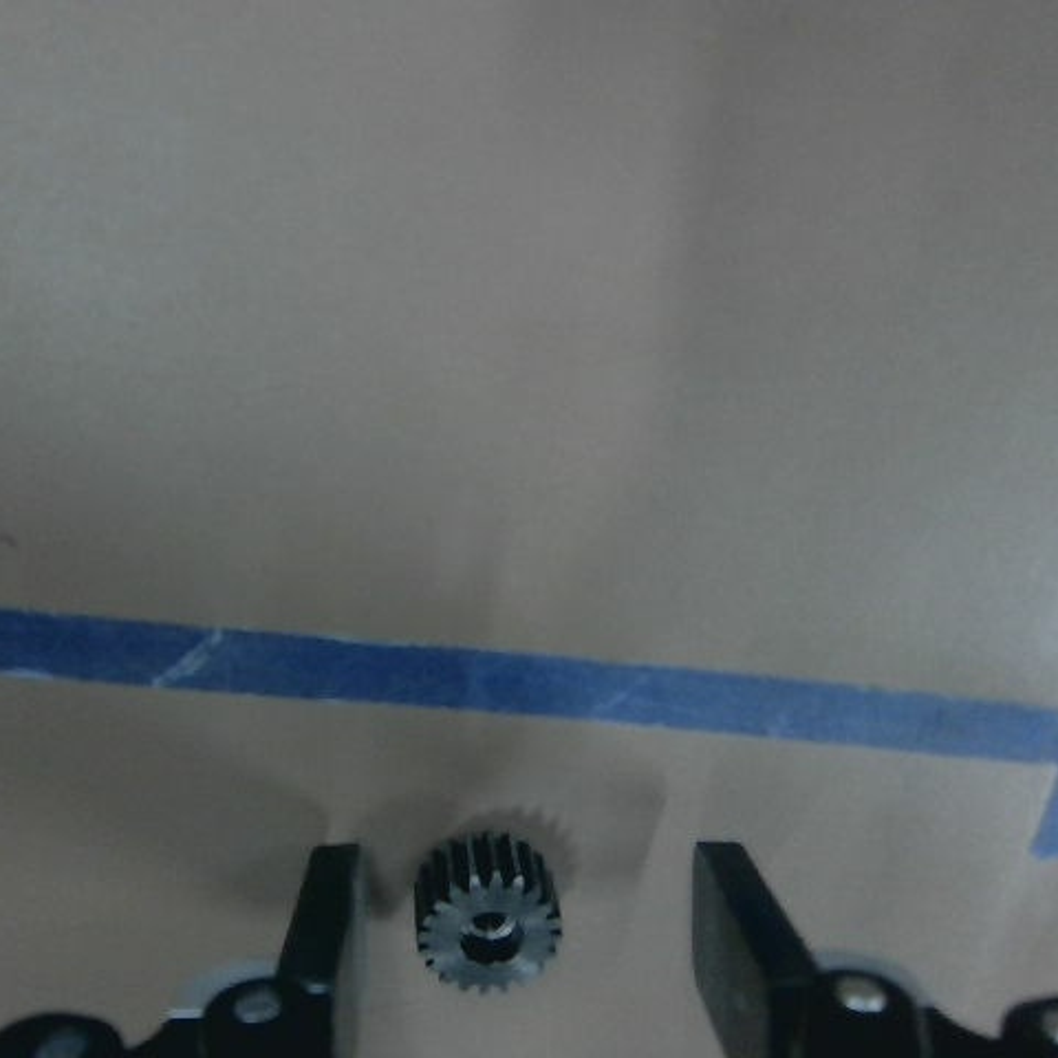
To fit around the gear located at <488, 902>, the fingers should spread 0.8 in.
